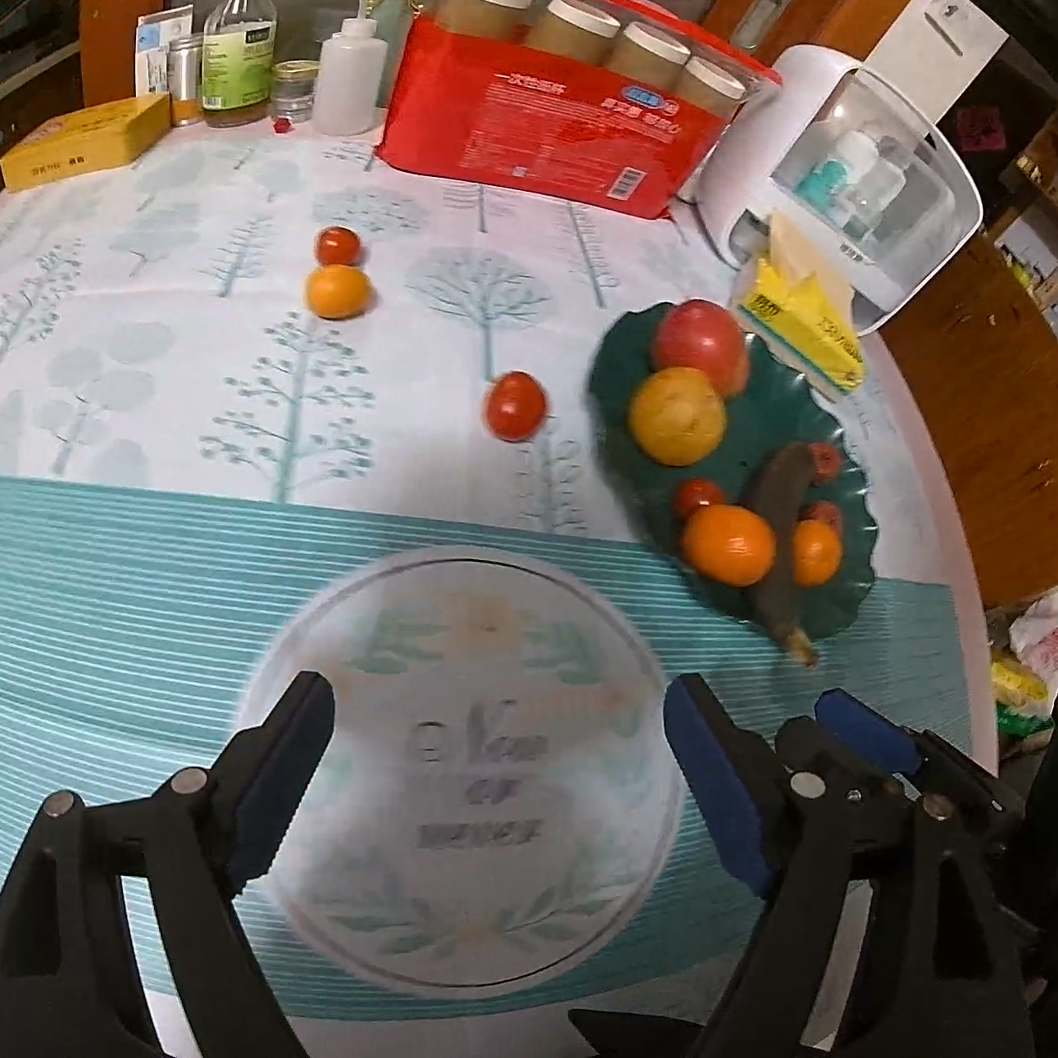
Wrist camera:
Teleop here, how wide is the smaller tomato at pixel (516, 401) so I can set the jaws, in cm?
About 3.0 centimeters, judging by the image.

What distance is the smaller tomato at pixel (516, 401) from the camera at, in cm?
Estimated at 23.7 centimeters.

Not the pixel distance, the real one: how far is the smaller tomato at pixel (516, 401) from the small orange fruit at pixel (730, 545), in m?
It's about 0.122 meters.

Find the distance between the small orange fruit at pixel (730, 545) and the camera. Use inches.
Approximately 8.4 inches.

